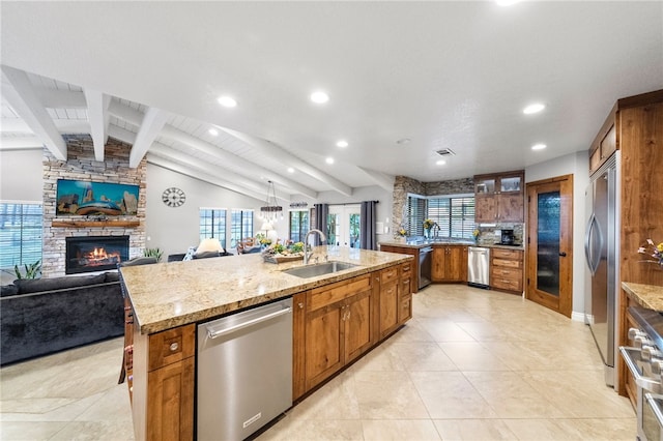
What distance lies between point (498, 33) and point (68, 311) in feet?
14.8

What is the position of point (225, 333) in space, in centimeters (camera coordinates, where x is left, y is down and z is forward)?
(58, 62, 132)

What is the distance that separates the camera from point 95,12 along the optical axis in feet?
4.06

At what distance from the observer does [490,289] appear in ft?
16.0

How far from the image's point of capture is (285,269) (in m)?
2.38

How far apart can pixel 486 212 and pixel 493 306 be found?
204 centimetres

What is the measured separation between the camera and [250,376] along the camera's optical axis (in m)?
1.47

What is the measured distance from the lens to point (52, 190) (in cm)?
527

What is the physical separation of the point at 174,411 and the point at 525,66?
9.43 ft

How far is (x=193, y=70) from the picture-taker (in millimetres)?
1741

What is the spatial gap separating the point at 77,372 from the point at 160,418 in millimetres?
2047

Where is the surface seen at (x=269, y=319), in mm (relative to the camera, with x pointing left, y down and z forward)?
(399, 641, 1562)

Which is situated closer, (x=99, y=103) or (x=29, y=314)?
(x=29, y=314)

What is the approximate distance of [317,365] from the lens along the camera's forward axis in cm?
194

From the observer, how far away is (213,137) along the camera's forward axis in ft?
15.8

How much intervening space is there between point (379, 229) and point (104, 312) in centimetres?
548

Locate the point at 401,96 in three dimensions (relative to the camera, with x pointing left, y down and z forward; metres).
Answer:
(-0.60, -1.06, 2.06)

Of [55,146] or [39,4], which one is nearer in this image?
[39,4]

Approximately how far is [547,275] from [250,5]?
517cm

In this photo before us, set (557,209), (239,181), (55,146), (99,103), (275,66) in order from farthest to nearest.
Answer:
1. (239,181)
2. (55,146)
3. (557,209)
4. (99,103)
5. (275,66)

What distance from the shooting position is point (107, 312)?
286 cm

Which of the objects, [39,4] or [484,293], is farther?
[484,293]

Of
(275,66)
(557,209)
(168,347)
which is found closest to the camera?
(168,347)
